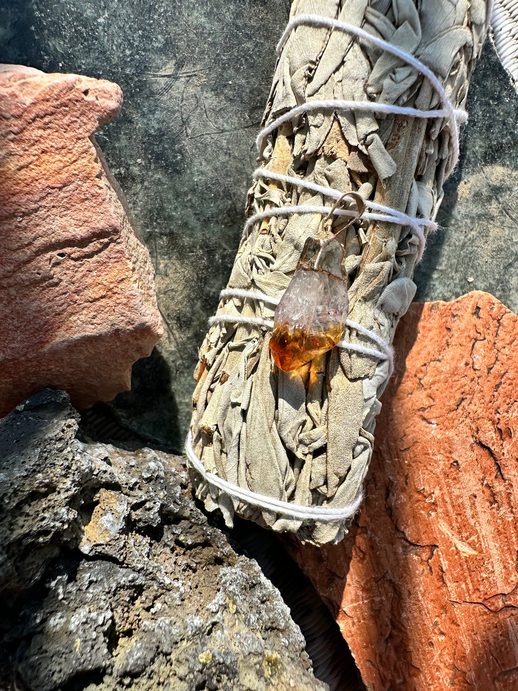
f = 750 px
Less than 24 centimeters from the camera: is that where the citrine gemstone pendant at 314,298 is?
yes

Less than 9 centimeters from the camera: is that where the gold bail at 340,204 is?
no

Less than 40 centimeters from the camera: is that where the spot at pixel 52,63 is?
yes

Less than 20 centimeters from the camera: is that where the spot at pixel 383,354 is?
yes

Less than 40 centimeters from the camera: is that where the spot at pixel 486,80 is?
yes

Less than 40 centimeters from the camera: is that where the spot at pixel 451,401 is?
yes

